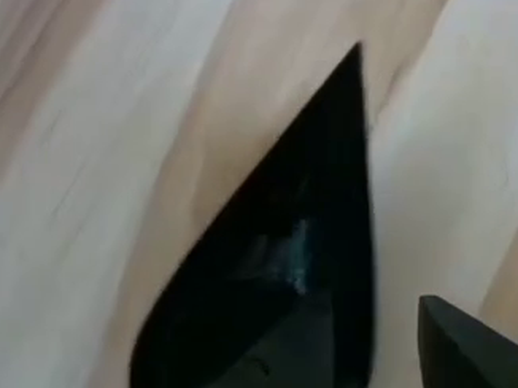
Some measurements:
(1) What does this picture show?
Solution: It is a blurry close-up of a glossy black shape with a pointed tip over a pale, wood-patterned surface, with another dark object partly visible at the lower right.
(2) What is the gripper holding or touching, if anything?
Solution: It isn't clear from this view whether the gripper is holding or touching anything.
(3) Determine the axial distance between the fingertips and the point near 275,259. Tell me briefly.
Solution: Roughly 0.8 centimeters ahead of the tips.
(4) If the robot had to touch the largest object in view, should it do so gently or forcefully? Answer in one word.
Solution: Gently
